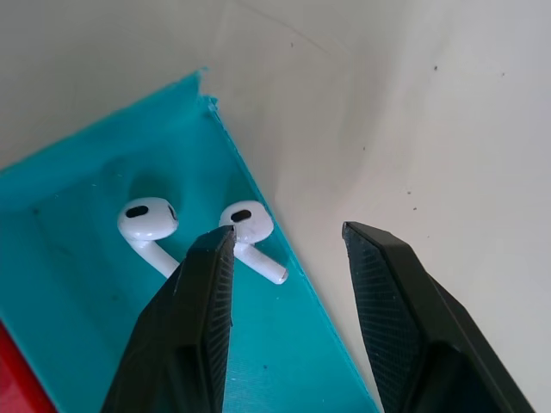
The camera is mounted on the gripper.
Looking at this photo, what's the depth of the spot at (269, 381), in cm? It's 14.6 centimeters away.
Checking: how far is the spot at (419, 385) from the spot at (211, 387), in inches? The distance is about 1.6 inches.
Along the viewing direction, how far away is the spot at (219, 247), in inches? The spot at (219, 247) sits about 3.1 inches away.
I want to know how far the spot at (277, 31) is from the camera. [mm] That's 154 millimeters.
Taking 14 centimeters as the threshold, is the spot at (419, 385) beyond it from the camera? No.
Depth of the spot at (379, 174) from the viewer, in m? Approximately 0.160 meters.
